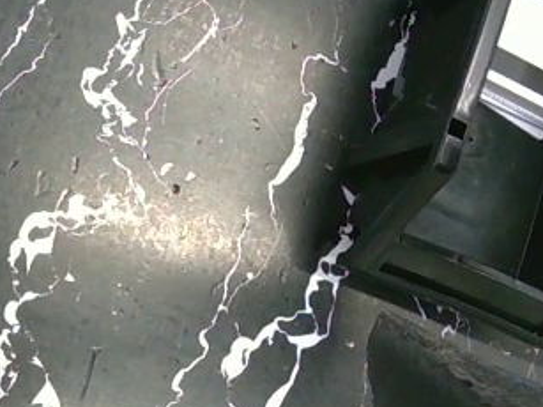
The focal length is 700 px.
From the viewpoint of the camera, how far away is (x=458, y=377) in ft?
0.352

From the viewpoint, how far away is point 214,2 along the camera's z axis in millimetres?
327

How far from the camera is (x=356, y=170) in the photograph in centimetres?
34.0

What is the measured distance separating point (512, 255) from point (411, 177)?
0.380 ft

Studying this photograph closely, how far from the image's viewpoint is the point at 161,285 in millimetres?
306

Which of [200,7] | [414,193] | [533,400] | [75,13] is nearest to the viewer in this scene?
[533,400]

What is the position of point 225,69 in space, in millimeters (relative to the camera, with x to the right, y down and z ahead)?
(-22, -62, 326)

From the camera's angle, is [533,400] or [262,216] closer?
[533,400]

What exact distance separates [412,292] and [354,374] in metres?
0.050

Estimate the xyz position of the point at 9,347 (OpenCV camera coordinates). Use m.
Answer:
(-0.110, 0.061, 0.279)

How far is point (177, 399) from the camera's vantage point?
30.4cm

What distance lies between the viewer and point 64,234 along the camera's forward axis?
0.957ft

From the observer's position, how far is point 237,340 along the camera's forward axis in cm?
31.7

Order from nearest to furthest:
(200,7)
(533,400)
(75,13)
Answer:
(533,400) → (75,13) → (200,7)

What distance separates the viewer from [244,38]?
331mm

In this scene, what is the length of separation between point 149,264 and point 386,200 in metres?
0.106

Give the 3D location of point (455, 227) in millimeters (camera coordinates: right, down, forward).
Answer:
(90, 12, 363)

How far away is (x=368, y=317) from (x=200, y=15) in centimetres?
16.4

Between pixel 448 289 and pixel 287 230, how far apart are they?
0.076 metres

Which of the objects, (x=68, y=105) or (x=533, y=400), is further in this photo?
(x=68, y=105)

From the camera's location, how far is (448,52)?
0.315 m

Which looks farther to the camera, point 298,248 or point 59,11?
point 298,248

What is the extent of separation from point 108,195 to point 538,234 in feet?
0.725
